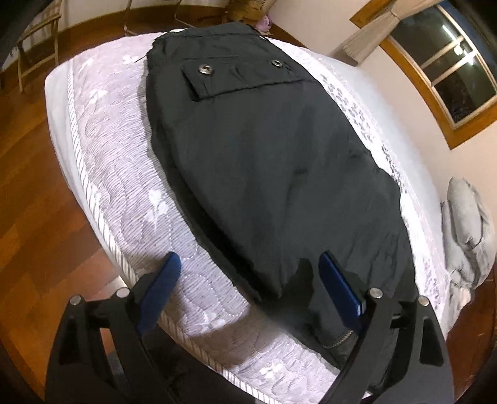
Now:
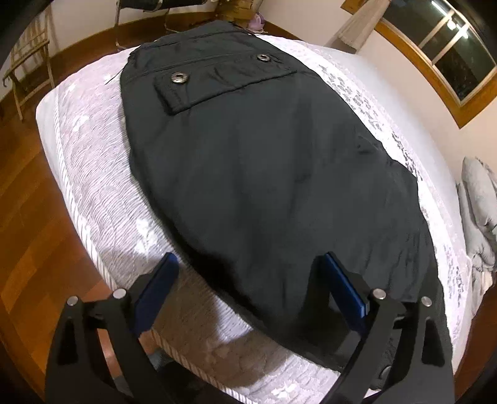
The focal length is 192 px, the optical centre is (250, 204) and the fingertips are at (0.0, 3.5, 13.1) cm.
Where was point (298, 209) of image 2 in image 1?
[295, 198]
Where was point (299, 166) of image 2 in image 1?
[299, 161]
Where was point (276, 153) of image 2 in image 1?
[280, 149]
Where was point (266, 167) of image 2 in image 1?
[271, 159]
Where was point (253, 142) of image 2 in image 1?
[261, 136]
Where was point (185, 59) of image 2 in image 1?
[211, 54]
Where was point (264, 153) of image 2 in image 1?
[270, 146]
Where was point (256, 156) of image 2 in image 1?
[262, 149]
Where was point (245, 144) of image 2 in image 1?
[254, 136]
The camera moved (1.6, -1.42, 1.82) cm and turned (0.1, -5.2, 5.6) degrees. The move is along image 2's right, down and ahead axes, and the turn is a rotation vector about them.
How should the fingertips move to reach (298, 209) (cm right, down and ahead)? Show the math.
Same point in image 1: (295, 198)
Lens distortion: small
With the camera's turn undone = (295, 198) rotated by (-0.1, 5.2, -5.6) degrees = (313, 193)
Parallax in y = 193 − 209 = -16 px
Pixels from centre = 193 − 204 = -11 px
Depth = (focal length × move down − pixels from centre × move ahead) ÷ parallax = (192 × (-1.42) − (-11) × 1.82) ÷ (-16) = (-272.64 − (-20.02)) ÷ (-16) = -252.62 ÷ (-16) = 15.8 cm
Right of the camera ≈ 4.1 cm
Down from the camera ≈ 0.4 cm
Offset = (right, down, depth) − fingertips = (4.1, 0.4, 15.8) − (0.0, 3.5, 13.1) = (4.1, -3.1, 2.7) cm
Would the fingertips close on that exact spot? no
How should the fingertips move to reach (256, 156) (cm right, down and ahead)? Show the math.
Same point in image 1: (262, 149)
Lens distortion: small
With the camera's turn undone = (262, 149) rotated by (-0.1, 5.2, -5.6) degrees = (274, 147)
Parallax in x = 274 − 256 = 18 px
Pixels from centre = 274 − 250 = 24 px
Depth = (focal length × move right − pixels from centre × move ahead) ÷ parallax = (192 × 1.6 − 24 × 1.82) ÷ 18 = (307.2 − 43.68) ÷ 18 = 263.52 ÷ 18 = 14.6 cm
Right of the camera = (x − centre x) × depth ÷ focal length = (256 − 250) × 14.6 ÷ 192 = 0.5 cm
Down from the camera = (y − centre y) × depth ÷ focal length = (156 − 204) × 14.6 ÷ 192 = -3.6 cm
Offset = (right, down, depth) − fingertips = (0.5, -3.6, 14.6) − (0.0, 3.5, 13.1) = (0.5, -7.1, 1.5) cm
Would the fingertips close on that exact spot? no
